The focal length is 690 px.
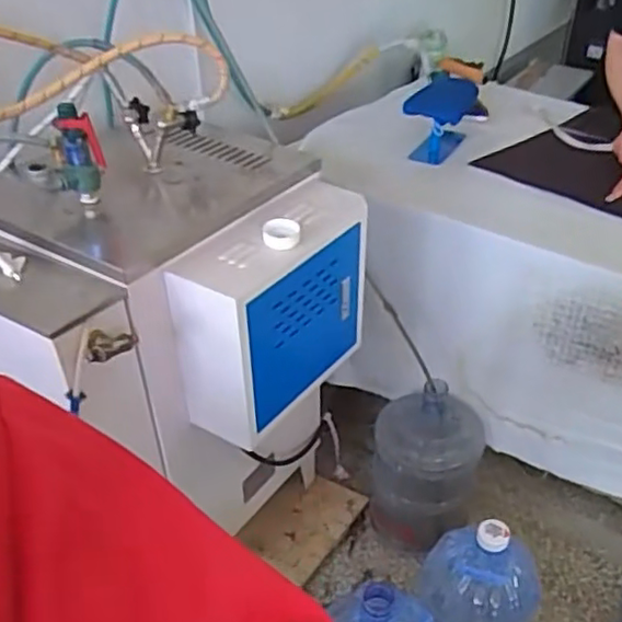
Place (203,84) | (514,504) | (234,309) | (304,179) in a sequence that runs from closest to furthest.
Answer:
1. (234,309)
2. (203,84)
3. (304,179)
4. (514,504)

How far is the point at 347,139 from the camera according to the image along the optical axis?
1806 mm

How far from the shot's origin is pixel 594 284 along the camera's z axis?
52.90 inches

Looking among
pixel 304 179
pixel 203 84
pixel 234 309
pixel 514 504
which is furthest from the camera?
pixel 514 504

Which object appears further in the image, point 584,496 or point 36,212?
point 584,496

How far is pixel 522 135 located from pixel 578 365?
0.788 meters

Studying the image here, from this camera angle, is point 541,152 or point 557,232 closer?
point 557,232

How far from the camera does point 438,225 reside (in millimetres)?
1426

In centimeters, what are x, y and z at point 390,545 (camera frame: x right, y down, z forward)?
(21.2, 62.8, 176.6)

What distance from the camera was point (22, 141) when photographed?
127.9cm

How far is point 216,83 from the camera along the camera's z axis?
1197 mm

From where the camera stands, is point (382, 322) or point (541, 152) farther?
point (541, 152)

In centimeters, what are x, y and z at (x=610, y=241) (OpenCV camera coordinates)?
(64.8, -15.0, 145.4)

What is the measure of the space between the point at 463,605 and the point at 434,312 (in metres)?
0.625

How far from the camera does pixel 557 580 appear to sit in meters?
1.657

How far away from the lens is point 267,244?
3.771ft

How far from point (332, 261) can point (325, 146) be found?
633mm

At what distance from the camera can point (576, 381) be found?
1.469 meters

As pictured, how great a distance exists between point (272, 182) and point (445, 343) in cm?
55.7

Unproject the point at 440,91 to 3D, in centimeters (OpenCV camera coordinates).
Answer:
(34.7, -57.2, 186.4)

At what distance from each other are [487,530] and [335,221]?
25.29 inches

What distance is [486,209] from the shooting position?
5.284 feet

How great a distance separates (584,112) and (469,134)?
0.513 metres
